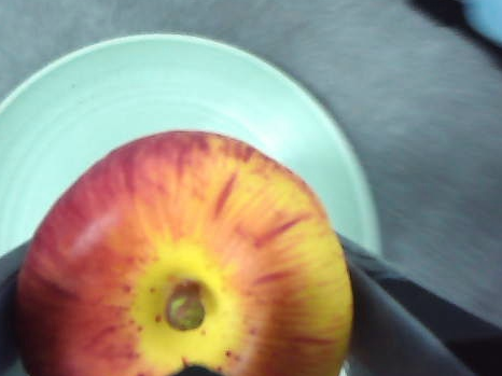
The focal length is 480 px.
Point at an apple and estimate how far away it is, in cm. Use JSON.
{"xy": [187, 253], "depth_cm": 8.7}
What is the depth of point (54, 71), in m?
0.266
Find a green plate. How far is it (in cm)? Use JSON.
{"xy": [121, 89], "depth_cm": 26.6}
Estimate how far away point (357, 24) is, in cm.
26.3
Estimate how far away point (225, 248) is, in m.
0.087
